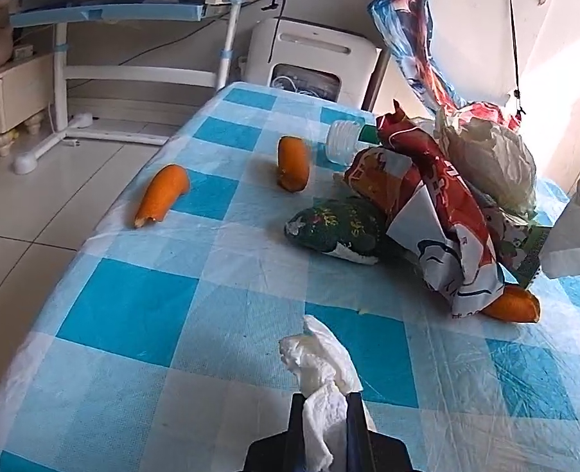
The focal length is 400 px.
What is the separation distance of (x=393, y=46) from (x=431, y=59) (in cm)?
11.8

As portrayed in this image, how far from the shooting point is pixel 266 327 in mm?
180

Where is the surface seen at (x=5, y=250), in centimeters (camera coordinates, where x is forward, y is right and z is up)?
(77.4, -68.5, 0.0)

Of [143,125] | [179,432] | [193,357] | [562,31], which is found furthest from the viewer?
[143,125]

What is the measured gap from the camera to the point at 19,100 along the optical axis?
3.487 ft

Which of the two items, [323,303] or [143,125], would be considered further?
[143,125]

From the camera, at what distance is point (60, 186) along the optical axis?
1014 mm

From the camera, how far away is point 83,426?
4.69 inches

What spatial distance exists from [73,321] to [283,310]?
101mm

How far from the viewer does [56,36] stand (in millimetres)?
1017

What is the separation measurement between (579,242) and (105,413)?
0.711 feet

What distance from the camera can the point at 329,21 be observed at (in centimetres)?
118.1

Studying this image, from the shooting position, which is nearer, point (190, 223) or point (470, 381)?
point (470, 381)

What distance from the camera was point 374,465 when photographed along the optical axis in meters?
0.08

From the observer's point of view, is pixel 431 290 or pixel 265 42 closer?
pixel 431 290

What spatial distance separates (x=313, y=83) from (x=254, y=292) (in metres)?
1.03

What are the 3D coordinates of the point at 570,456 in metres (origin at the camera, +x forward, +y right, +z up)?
(0.141, 0.144, -0.106)

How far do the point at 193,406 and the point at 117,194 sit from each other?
1.01m

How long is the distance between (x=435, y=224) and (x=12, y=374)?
21.0cm

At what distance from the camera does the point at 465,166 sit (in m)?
0.21

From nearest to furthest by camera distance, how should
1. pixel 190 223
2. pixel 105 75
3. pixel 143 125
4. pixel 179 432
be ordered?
pixel 179 432, pixel 190 223, pixel 105 75, pixel 143 125

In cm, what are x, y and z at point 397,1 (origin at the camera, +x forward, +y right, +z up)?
(89.5, 26.5, 63.7)

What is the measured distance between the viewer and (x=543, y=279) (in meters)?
0.28
